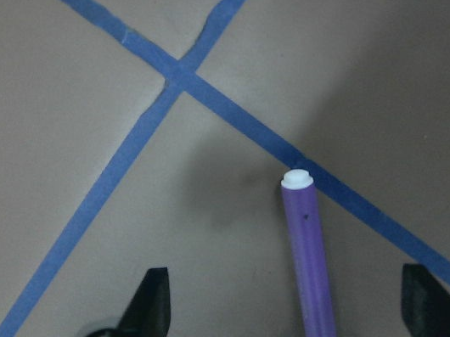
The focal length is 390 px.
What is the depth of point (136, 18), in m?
0.18
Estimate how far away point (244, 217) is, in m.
0.20
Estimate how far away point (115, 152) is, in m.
0.20
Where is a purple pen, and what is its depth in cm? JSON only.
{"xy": [298, 188], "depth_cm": 18.1}
